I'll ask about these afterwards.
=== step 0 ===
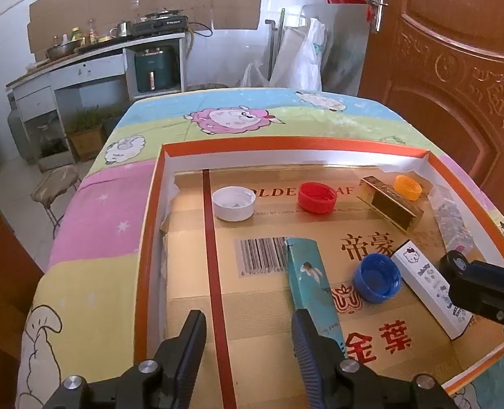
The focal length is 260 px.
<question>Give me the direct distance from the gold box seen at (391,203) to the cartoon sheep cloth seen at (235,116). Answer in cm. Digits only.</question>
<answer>25.0</answer>
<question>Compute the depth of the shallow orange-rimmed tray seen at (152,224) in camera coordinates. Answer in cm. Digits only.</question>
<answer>15.5</answer>
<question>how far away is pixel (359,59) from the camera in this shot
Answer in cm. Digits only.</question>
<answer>123.5</answer>
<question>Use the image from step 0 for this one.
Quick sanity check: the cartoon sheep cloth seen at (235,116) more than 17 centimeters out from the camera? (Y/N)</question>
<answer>Y</answer>
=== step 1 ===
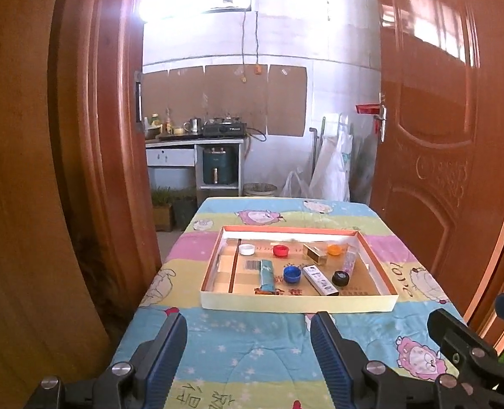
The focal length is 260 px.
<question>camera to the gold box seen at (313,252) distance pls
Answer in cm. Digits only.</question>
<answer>46.6</answer>
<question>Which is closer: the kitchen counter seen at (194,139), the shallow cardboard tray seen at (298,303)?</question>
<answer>shallow cardboard tray</answer>
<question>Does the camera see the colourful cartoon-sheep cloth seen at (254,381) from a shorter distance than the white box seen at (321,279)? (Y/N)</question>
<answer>Y</answer>
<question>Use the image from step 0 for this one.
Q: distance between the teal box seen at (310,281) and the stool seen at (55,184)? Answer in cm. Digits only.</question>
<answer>115.4</answer>
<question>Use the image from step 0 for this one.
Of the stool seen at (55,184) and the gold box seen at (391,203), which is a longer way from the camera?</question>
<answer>stool</answer>
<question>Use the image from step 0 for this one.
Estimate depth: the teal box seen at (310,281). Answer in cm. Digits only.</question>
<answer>13.4</answer>
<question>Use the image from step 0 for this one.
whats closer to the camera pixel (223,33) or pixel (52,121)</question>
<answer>pixel (52,121)</answer>
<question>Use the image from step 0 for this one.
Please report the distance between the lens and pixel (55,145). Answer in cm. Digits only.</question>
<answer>143.8</answer>
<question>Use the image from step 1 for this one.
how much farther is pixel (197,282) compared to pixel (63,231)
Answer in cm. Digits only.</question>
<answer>19.1</answer>
